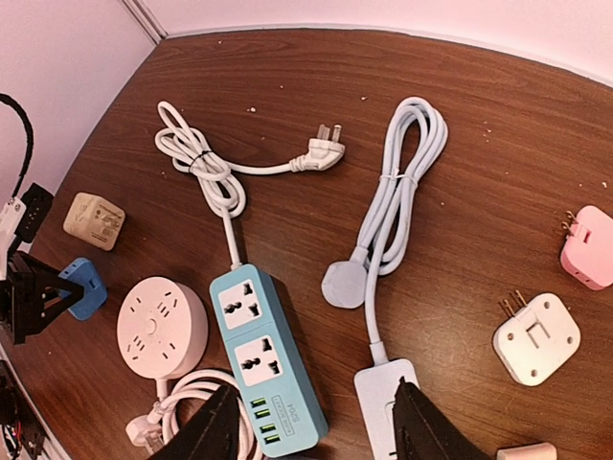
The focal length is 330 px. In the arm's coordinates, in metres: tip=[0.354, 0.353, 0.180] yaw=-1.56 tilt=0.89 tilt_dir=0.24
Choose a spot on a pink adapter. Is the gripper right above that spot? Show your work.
Pink adapter: pixel (586, 258)
Going straight down, the gripper lands at: (369, 383)
Error right in the picture: about 0.195 m
Error up in the picture: about 0.071 m
Picture right, in the arm's axes = (cos(yaw), sin(yaw)) = (cos(-1.56), sin(-1.56)) = (0.011, -1.000)
Picture up, in the arm's axes = (-sin(yaw), cos(yaw)) = (1.000, 0.011)
Move = error right * picture right + error up * picture up = 0.195 * (0.011, -1.000) + 0.071 * (1.000, 0.011) = (0.073, -0.194) m
Target = tip + move = (0.354, 0.353) + (0.073, -0.194) = (0.427, 0.159) m
Distance to move = sqrt(0.073^2 + (-0.194)^2) = 0.207 m
Lined up (within 0.02 m)? 0.207 >= 0.02, so no
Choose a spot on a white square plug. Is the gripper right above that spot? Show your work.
White square plug: pixel (539, 337)
Going straight down, the gripper lands at: (369, 383)
Error right in the picture: about 0.134 m
Error up in the picture: about 0.016 m
Picture right, in the arm's axes = (cos(yaw), sin(yaw)) = (cos(-1.56), sin(-1.56)) = (0.011, -1.000)
Picture up, in the arm's axes = (-sin(yaw), cos(yaw)) = (1.000, 0.011)
Move = error right * picture right + error up * picture up = 0.134 * (0.011, -1.000) + 0.016 * (1.000, 0.011) = (0.017, -0.134) m
Target = tip + move = (0.354, 0.353) + (0.017, -0.134) = (0.371, 0.219) m
Distance to move = sqrt(0.017^2 + (-0.134)^2) = 0.135 m
Lined up (within 0.02 m)? 0.135 >= 0.02, so no
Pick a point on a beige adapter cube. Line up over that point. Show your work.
Beige adapter cube: pixel (94, 219)
Going straight down, the gripper lands at: (369, 383)
Error right in the picture: about -0.305 m
Error up in the picture: about 0.165 m
Picture right, in the arm's axes = (cos(yaw), sin(yaw)) = (cos(-1.56), sin(-1.56)) = (0.011, -1.000)
Picture up, in the arm's axes = (-sin(yaw), cos(yaw)) = (1.000, 0.011)
Move = error right * picture right + error up * picture up = -0.305 * (0.011, -1.000) + 0.165 * (1.000, 0.011) = (0.162, 0.307) m
Target = tip + move = (0.354, 0.353) + (0.162, 0.307) = (0.516, 0.660) m
Distance to move = sqrt(0.162^2 + 0.307^2) = 0.347 m
Lined up before moving (within 0.02 m)? 0.347 >= 0.02, so no
